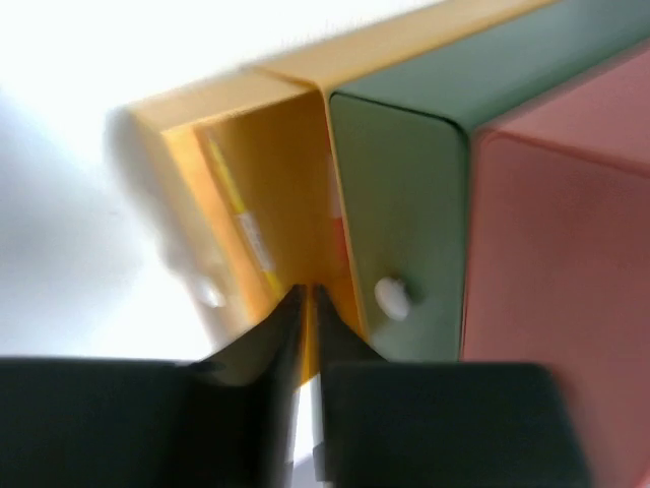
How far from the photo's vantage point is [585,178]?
0.303 feet

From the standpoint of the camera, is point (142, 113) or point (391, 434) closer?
point (391, 434)

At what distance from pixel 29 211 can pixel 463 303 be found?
0.199 metres

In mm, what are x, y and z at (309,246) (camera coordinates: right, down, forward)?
(-12, -3, 294)

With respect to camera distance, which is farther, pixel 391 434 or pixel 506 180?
pixel 506 180

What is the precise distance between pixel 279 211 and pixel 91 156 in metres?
0.113

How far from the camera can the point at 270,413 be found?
0.244 ft

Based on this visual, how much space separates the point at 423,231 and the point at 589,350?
65mm

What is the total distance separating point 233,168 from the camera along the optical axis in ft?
0.762

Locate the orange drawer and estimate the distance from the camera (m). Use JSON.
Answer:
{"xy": [559, 264], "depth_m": 0.109}

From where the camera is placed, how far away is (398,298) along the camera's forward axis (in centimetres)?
18.6

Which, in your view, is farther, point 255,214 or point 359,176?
point 255,214

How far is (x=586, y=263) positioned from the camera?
102mm

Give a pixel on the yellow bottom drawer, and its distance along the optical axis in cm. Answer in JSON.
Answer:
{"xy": [274, 183], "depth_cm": 25.3}

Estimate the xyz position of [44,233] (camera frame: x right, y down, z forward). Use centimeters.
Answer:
(-13.8, -0.8, 19.3)

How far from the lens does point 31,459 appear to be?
0.029m

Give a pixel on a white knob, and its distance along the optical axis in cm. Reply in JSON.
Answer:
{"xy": [391, 295], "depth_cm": 18.8}

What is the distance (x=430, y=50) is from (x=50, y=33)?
0.530ft

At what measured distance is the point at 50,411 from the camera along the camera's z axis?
0.031m

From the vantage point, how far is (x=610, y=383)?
114 mm
